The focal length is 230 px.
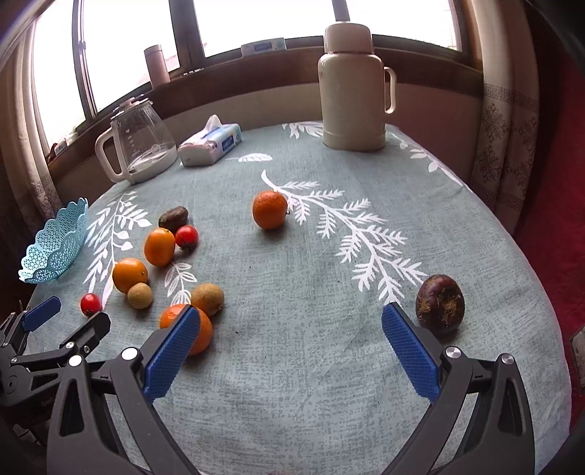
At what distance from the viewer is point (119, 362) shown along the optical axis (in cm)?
5.4

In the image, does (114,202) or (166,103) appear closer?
(114,202)

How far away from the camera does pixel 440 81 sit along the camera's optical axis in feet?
1.594

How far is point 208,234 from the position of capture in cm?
25.0

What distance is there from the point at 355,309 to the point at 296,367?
61 millimetres

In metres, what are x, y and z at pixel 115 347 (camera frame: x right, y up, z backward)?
(-0.166, -0.102, -0.142)

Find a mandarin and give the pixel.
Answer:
[204,330]

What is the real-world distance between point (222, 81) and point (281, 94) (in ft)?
0.588

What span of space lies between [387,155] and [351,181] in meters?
0.115

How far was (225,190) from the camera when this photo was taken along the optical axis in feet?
1.041

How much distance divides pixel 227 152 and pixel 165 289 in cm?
35.2

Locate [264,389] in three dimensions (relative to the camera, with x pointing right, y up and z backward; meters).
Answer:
(-0.018, -0.097, -0.120)

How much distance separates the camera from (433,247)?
18.7 cm

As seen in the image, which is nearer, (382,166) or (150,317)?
(150,317)

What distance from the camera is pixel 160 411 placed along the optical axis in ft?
0.340

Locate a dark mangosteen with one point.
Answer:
(440, 303)

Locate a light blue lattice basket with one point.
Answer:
(54, 245)

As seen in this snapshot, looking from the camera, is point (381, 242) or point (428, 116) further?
point (428, 116)

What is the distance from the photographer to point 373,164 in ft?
1.051

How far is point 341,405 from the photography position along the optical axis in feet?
0.350
